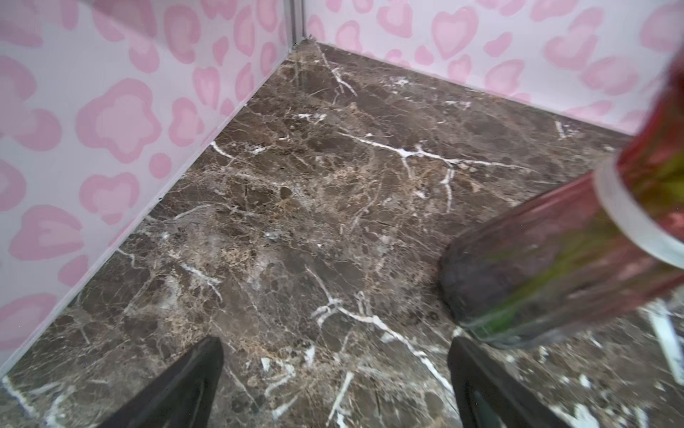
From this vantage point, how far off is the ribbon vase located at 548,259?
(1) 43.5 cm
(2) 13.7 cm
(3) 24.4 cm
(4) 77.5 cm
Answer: 2
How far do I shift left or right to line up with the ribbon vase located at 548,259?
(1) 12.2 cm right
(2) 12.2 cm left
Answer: 1
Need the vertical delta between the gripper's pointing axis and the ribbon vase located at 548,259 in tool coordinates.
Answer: 0.4 cm up
